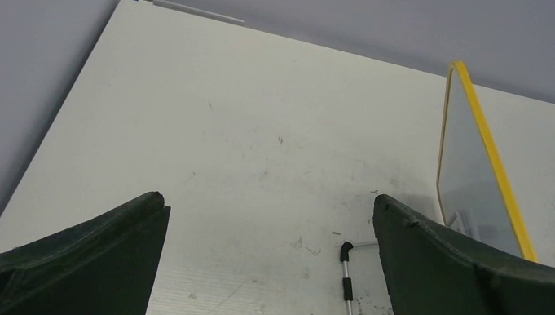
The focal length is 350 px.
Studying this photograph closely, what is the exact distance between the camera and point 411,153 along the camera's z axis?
0.56 m

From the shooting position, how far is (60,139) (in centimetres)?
45.6

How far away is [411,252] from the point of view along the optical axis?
0.10 metres

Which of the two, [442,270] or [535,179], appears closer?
[442,270]

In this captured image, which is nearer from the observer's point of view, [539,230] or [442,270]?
[442,270]

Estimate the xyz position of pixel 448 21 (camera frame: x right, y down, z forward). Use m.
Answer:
(0.297, -0.235, 0.608)

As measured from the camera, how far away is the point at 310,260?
0.44 metres

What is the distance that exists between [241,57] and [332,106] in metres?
0.17

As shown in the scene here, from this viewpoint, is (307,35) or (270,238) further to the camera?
(307,35)

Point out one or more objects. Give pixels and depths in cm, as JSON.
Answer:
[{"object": "whiteboard", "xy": [466, 163], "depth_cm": 29.1}]

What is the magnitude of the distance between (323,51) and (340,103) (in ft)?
0.40

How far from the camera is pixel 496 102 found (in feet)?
2.21

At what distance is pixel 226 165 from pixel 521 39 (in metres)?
0.56

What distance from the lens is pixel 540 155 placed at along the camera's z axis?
619 mm

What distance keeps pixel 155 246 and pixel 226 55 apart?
0.50 metres

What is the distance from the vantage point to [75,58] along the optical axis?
20.70 inches

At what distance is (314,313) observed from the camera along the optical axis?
1.327ft

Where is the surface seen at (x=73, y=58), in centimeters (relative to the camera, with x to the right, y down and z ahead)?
(-30.1, -14.6, 52.0)
